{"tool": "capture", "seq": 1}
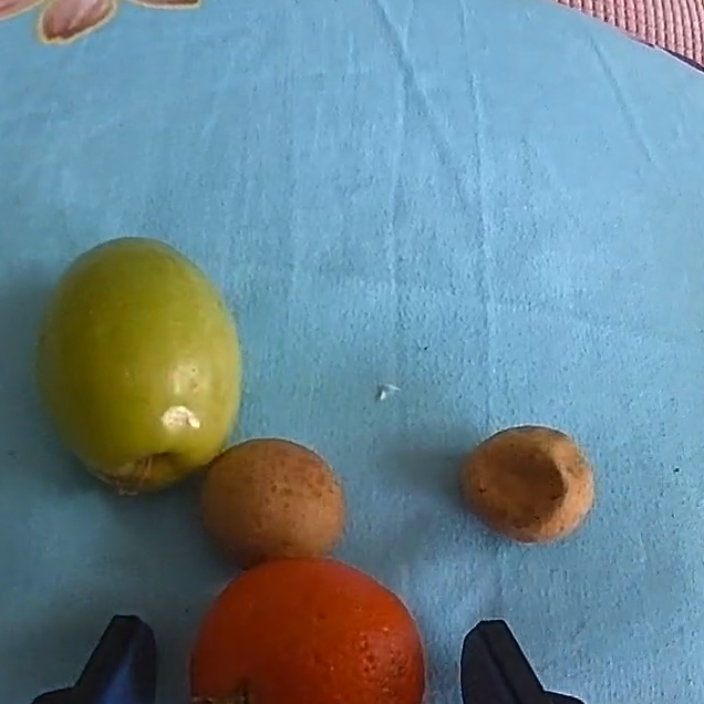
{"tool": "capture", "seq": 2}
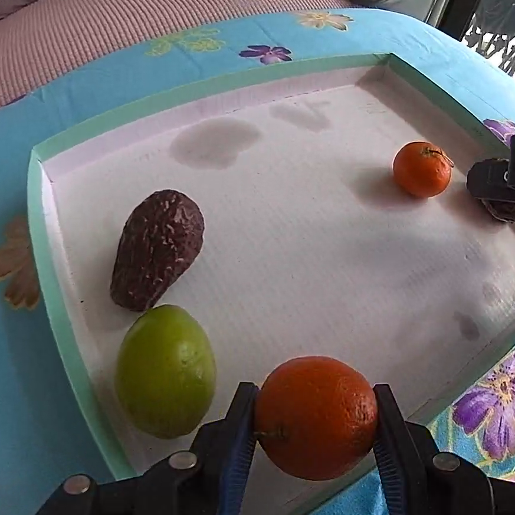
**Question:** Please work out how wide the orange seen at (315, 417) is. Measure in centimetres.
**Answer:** 3.7cm

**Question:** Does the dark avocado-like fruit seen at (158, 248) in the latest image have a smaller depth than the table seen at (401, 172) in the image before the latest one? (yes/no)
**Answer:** Yes

